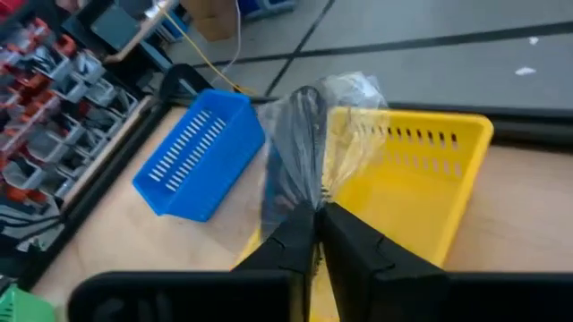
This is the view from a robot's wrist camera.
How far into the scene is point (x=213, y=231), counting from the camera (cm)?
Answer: 31 cm.
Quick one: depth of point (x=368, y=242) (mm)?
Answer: 71 mm.
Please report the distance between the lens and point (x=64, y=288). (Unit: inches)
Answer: 16 in.
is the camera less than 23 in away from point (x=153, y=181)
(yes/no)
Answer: Yes.
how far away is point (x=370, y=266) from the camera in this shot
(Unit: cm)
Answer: 6 cm.
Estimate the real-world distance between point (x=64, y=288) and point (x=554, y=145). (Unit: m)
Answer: 0.58 m.
